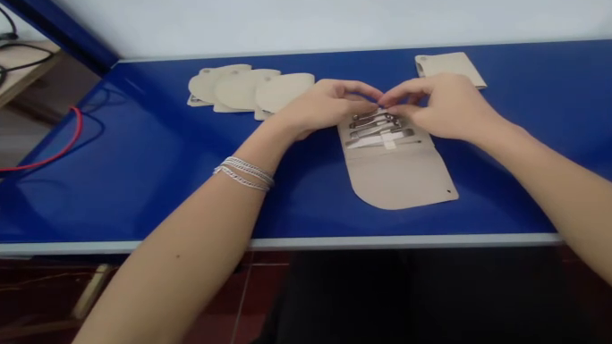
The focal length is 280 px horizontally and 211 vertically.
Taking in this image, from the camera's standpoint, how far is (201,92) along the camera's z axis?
415 mm

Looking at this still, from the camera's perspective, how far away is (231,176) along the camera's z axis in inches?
10.42

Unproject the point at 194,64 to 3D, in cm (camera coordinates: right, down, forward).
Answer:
(-19.6, -25.8, 52.8)

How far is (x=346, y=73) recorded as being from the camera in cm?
45.8

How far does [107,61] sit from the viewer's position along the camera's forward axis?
0.52 meters

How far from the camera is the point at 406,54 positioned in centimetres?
42.0

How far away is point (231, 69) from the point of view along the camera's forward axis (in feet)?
1.42

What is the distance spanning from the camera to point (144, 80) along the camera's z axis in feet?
1.86

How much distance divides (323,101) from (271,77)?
6.56 inches

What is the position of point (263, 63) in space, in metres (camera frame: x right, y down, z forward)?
(-0.072, -0.252, 0.492)

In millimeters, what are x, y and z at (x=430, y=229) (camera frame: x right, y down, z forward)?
(116, 71, 254)

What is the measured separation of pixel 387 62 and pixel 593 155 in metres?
0.48

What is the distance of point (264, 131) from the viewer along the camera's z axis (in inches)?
11.01

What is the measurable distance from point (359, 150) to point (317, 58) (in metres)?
0.28

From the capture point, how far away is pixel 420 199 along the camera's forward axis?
0.868ft
